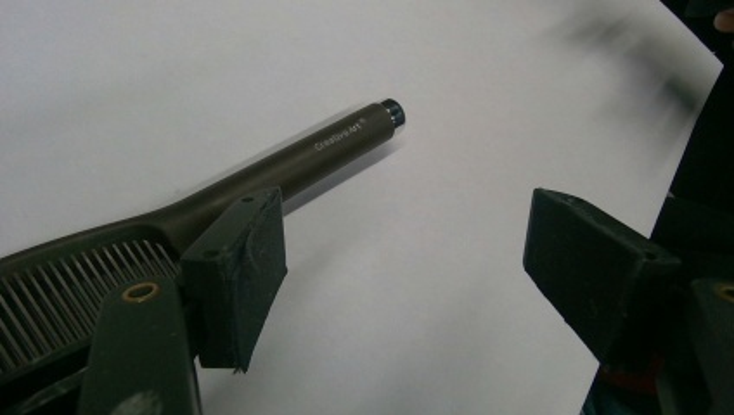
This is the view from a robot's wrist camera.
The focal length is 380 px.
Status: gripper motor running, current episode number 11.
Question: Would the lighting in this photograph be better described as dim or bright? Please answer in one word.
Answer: Dim

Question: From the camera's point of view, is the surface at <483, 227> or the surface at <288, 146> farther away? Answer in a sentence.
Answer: The surface at <483, 227> lies farther out.

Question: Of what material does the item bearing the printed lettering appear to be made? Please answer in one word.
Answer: Plastic

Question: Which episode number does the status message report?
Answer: Episode 11

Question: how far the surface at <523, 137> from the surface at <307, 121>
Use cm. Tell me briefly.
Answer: Best guess: 14.4 centimetres.

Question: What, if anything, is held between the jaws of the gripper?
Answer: The gripper is holding nothing between its jaws.

